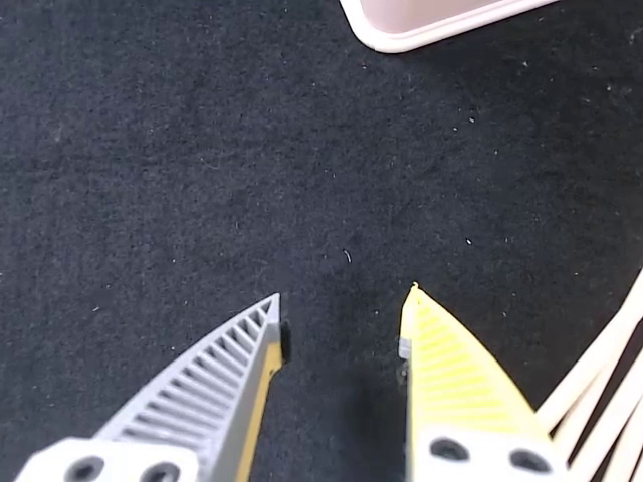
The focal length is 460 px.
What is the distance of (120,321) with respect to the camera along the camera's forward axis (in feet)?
0.546

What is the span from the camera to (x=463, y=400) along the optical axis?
8.9 cm

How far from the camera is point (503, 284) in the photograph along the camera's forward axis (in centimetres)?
15.7

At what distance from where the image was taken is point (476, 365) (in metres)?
0.098

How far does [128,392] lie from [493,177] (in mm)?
152

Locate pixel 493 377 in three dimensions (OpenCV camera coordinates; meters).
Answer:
(0.037, 0.029, 0.093)

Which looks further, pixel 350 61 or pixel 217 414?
pixel 350 61

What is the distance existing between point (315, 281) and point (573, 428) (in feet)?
0.302

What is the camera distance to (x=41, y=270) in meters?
0.176

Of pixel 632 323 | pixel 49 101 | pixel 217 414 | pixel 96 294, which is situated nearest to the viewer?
pixel 217 414

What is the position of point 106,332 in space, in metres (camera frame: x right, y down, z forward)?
(-0.074, 0.035, 0.166)

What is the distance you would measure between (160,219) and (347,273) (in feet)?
0.248

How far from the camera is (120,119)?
0.636 feet

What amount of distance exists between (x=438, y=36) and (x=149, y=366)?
17.0cm

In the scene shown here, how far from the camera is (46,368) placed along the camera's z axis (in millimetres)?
164

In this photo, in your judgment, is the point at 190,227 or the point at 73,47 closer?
the point at 190,227

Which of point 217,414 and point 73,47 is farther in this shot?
point 73,47

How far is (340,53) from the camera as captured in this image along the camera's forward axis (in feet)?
0.636

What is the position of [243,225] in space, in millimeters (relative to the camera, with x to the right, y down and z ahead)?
(-26, -4, 174)

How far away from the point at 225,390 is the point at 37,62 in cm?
19.2

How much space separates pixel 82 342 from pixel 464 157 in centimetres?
15.6

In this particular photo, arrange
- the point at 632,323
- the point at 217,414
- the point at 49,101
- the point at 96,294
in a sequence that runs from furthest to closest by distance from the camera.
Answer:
the point at 49,101 > the point at 96,294 > the point at 632,323 > the point at 217,414

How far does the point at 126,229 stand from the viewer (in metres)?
0.178
